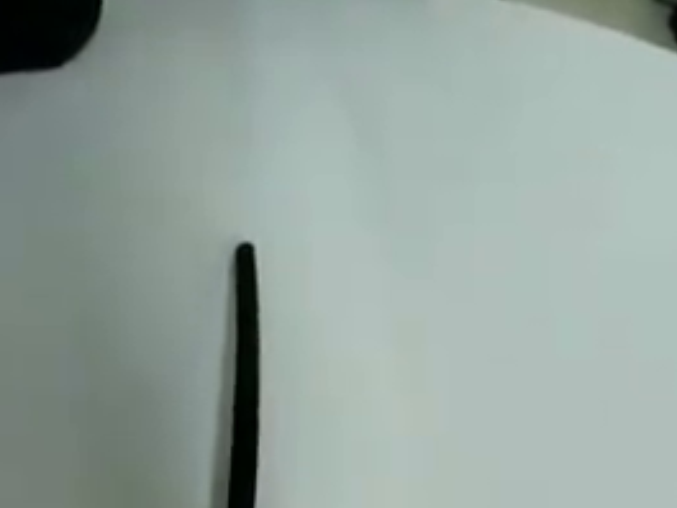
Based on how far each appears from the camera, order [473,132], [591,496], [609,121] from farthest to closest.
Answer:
[609,121], [473,132], [591,496]

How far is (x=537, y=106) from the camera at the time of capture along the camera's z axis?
0.260m

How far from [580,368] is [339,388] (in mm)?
88

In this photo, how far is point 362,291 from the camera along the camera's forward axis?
0.558ft

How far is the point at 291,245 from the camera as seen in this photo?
0.175 metres

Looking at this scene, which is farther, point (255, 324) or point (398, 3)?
point (398, 3)

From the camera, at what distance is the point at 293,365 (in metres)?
0.150

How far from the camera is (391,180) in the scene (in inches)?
7.97

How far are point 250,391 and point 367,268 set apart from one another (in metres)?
0.059

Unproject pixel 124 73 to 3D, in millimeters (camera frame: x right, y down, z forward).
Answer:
(-88, -80, 212)

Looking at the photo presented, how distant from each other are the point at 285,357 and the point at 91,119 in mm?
123

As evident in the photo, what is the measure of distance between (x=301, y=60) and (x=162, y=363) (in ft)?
0.514

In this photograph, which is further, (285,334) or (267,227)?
(267,227)

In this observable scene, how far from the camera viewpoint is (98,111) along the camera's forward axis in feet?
0.642

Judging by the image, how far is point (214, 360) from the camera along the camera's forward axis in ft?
0.478

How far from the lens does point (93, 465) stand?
0.395ft

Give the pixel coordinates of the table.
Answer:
[34, 196]

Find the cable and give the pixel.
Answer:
(239, 401)

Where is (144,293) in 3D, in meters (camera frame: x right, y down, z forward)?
(-0.057, 0.012, 0.153)
